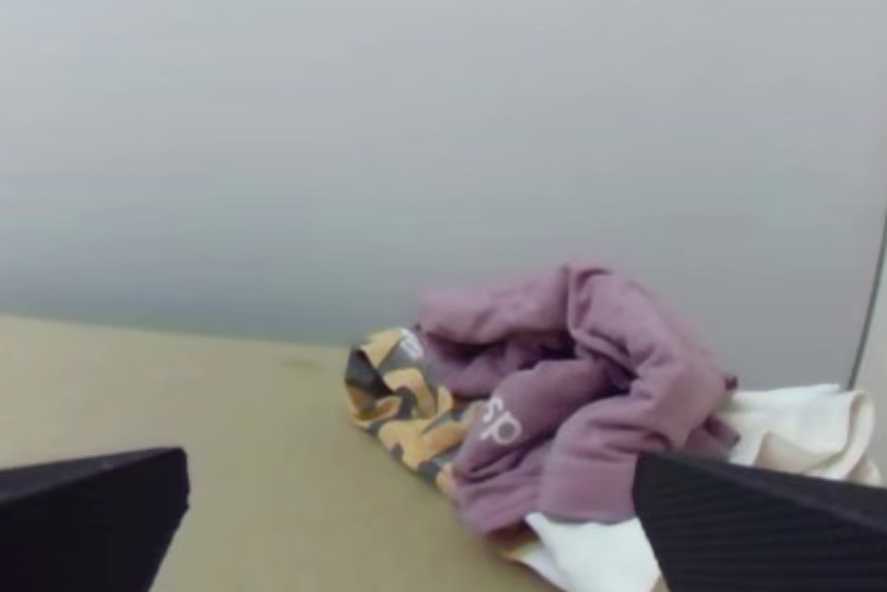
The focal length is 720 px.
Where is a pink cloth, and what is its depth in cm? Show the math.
Location: (594, 330)
Opposite edges: (472, 417), (719, 368)
Apparent size = sqrt((719 - 472)^2 + (417 - 368)^2) = 252 px
Actual size: about 11.3 cm
Depth = focal length * actual size / apparent size = 720 * 11.3 / 252 = 32.3 cm
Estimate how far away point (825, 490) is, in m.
0.07
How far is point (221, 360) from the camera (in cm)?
52.4
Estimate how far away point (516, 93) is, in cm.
59.0
